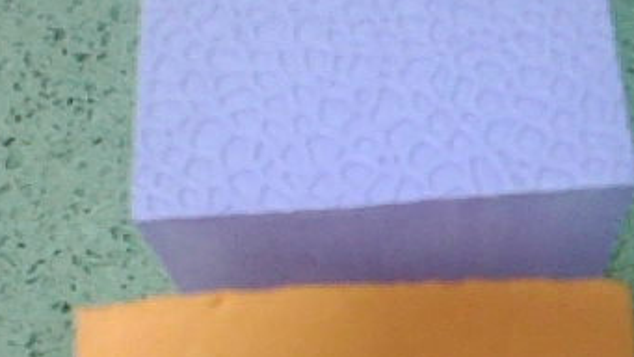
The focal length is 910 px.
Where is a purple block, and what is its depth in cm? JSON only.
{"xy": [383, 93], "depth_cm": 11.3}
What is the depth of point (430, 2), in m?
0.12
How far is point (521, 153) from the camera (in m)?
0.11
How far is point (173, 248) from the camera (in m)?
0.12
